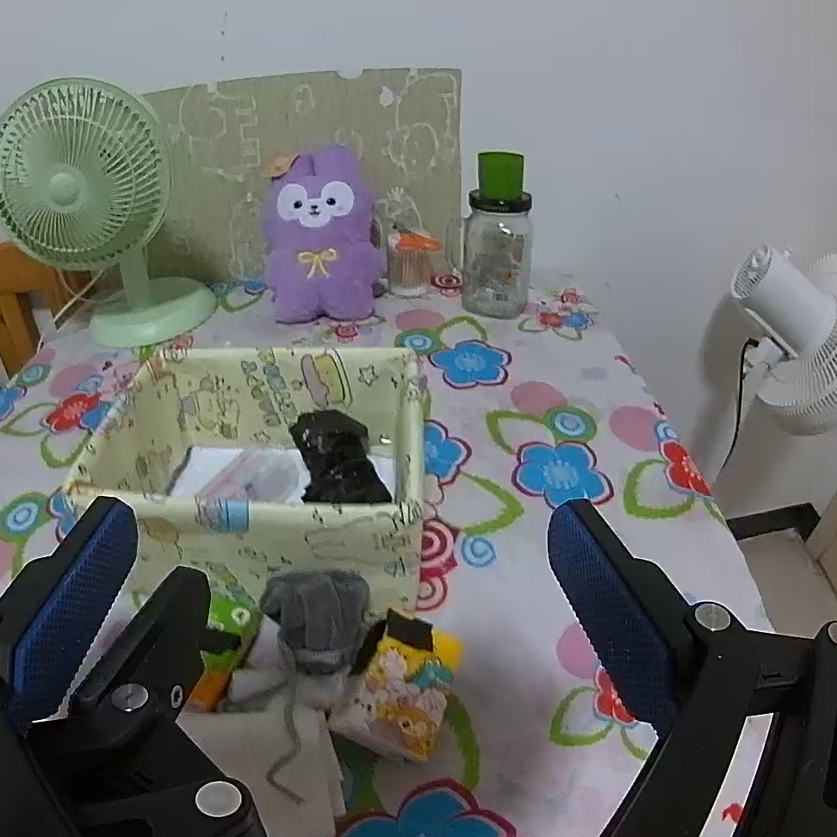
Judging by the image, how wide do you think the purple plush toy at (324, 265) is, in cm? Digits only.
12.5
Report the depth value at the purple plush toy at (324, 265). Give it in cm. Digits only.
59.0
